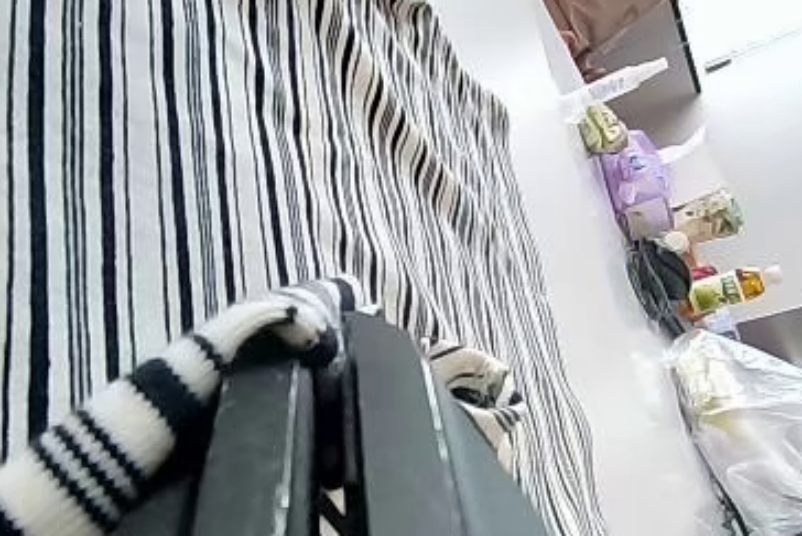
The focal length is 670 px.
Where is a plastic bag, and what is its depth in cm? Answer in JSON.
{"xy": [754, 406], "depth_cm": 82.4}
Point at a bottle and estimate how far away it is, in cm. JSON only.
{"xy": [734, 285], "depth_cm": 111.0}
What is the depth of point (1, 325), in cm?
11.6
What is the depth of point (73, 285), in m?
0.13
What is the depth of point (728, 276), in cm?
112.8
